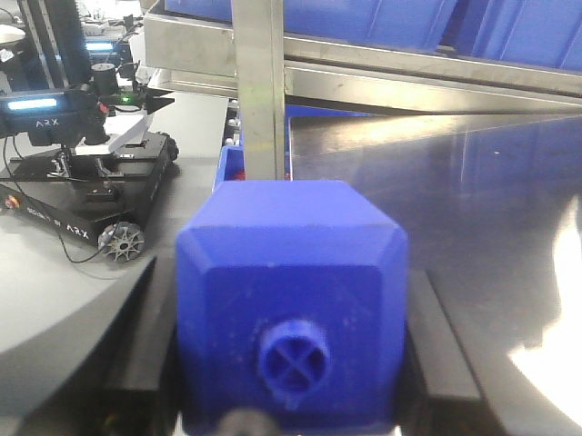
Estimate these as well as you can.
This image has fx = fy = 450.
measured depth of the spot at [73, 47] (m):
1.25
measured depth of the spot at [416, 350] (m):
0.08
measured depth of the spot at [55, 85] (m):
1.29
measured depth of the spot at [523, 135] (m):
0.60
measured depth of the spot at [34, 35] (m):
1.21
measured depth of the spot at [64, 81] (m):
1.28
